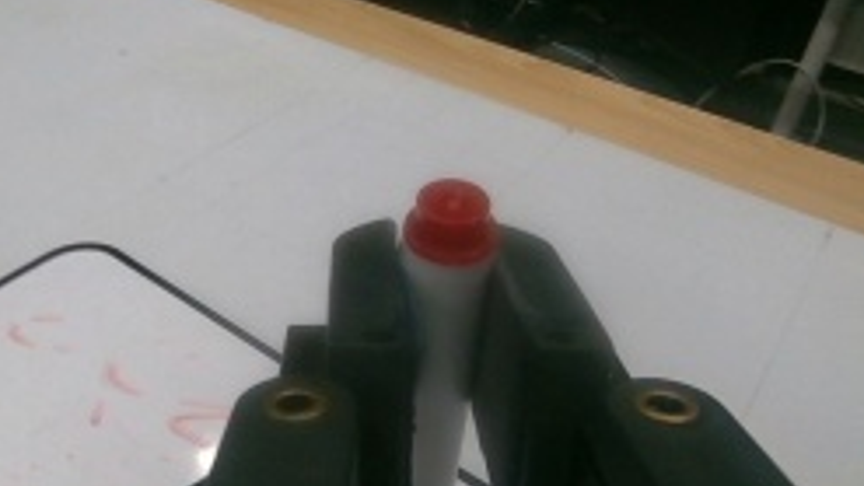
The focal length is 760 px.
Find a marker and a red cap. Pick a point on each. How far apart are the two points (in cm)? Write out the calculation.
Marker: at (438, 354), depth ≈ 9.6 cm
Red cap: at (449, 222), depth ≈ 9.0 cm
Offset in the image plane ≈ 1.6 cm
Depth offset = 9.6 - 9.0 = 0.6 cm
Distance = √(offset in the image plane² + depth offset²) = √(1.6² + 0.6²) = 1.7 cm
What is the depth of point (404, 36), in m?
0.481
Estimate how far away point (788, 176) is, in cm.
37.3
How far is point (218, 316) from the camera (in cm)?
25.8
